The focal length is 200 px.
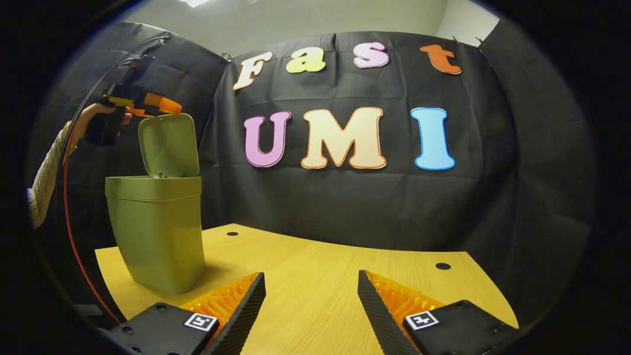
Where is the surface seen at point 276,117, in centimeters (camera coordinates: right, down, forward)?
(-18.9, -35.1, 93.2)

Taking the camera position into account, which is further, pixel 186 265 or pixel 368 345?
pixel 186 265

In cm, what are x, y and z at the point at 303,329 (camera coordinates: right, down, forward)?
(-1.7, 27.7, 22.5)

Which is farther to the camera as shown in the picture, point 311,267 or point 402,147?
point 402,147

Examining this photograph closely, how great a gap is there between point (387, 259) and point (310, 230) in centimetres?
37.4

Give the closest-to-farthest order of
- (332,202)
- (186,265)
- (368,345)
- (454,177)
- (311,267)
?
(368,345) < (186,265) < (311,267) < (454,177) < (332,202)

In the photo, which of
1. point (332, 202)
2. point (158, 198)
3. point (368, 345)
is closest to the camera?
point (368, 345)

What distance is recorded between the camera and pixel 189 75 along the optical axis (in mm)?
872

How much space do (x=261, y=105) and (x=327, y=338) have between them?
1.123m

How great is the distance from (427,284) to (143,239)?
652 mm

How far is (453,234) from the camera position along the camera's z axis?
58.8 cm

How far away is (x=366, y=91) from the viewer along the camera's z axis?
772 millimetres

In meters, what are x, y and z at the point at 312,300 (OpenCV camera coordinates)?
(-0.002, 0.280, 0.324)

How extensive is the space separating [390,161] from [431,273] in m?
0.471

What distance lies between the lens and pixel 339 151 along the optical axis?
79.5 centimetres

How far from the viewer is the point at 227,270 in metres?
0.431

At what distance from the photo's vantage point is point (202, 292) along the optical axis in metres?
0.300

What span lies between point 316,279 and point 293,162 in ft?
1.918

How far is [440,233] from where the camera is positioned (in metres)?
0.611

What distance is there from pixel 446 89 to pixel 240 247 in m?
1.124

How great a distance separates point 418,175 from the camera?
66.5 cm

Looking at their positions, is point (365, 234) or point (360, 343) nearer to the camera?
point (360, 343)

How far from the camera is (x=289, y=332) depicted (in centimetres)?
21.4
